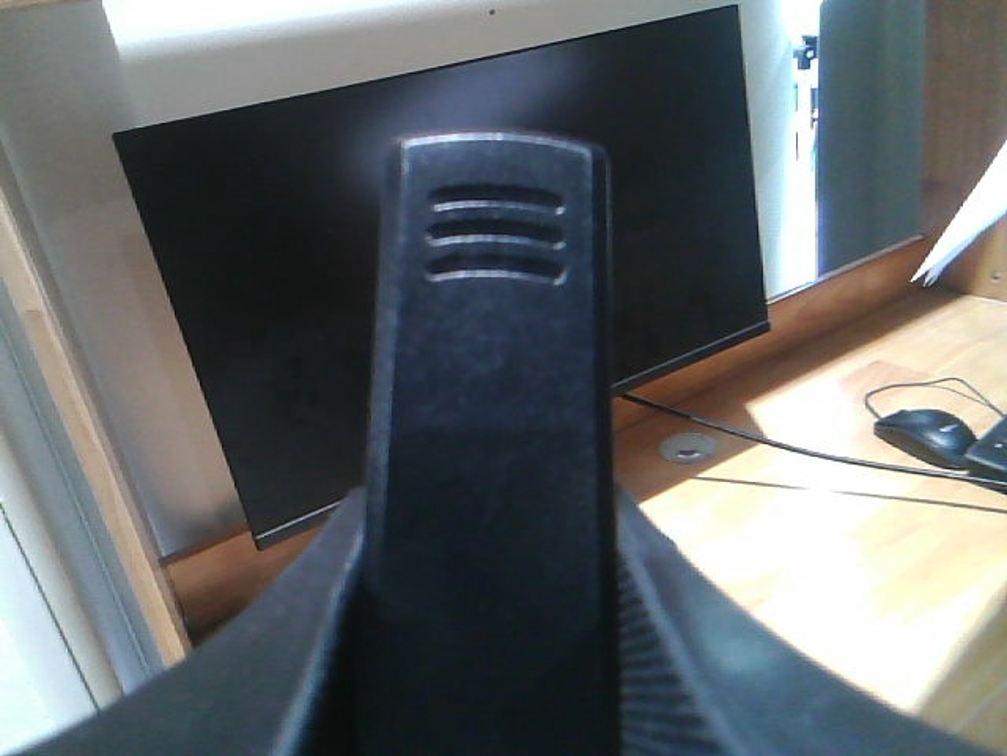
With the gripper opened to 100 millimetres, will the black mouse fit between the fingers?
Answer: yes
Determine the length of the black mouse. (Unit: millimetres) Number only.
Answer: 97
